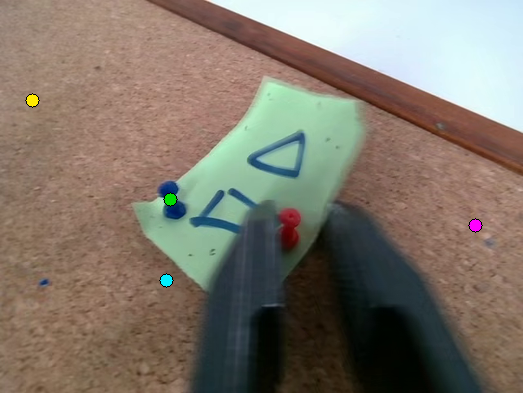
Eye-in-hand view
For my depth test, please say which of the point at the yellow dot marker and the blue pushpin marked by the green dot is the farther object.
The point at the yellow dot marker is further away.
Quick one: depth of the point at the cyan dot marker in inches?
Depth: 3.8 inches.
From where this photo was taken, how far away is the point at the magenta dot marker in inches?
Approximately 4.0 inches.
